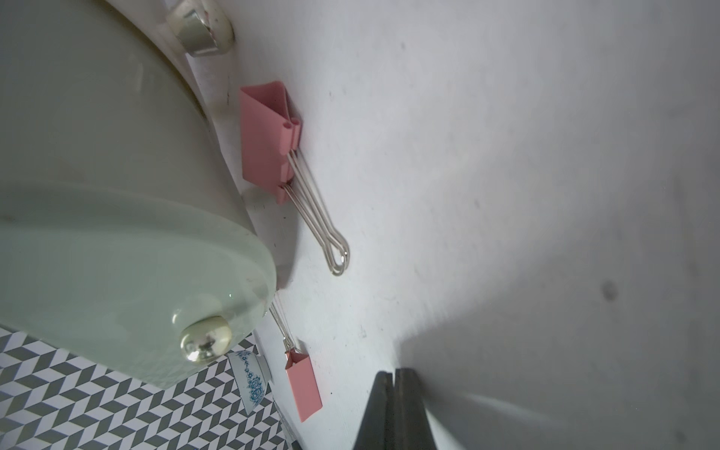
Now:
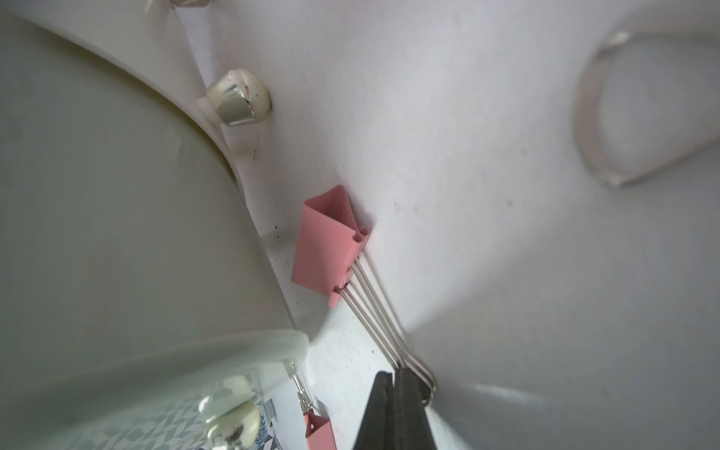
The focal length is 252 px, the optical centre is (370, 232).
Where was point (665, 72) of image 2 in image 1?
out of view
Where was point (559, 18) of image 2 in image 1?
out of view
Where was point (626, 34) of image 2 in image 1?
out of view
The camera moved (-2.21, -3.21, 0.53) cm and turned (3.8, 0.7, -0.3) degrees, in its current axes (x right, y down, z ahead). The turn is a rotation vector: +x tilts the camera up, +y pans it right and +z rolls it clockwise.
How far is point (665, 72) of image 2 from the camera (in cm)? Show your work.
In image 1: out of view, so can't triangulate
Depth by eye ≈ 3.4 cm
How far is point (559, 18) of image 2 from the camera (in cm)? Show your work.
In image 1: out of view, so can't triangulate
Depth by eye ≈ 4.0 cm
